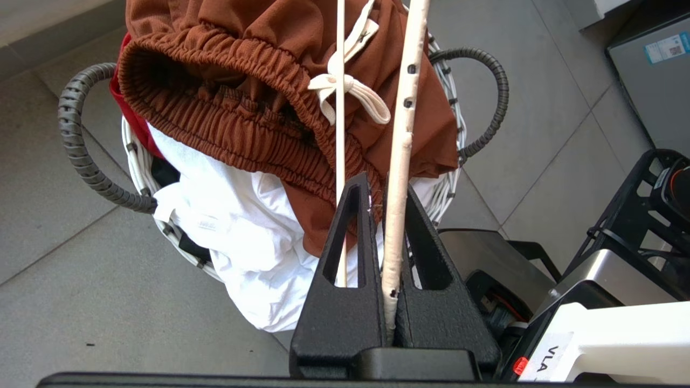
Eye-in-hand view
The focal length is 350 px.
1. From the camera, how far is the point at (598, 238)?
463 mm
2. Give me the depth of the point at (67, 63).
561 mm
3. The point at (134, 20) or the point at (454, 134), farther from camera?
The point at (454, 134)
4. Need the closer of the point at (235, 291) and the point at (67, 295) to the camera.
The point at (235, 291)
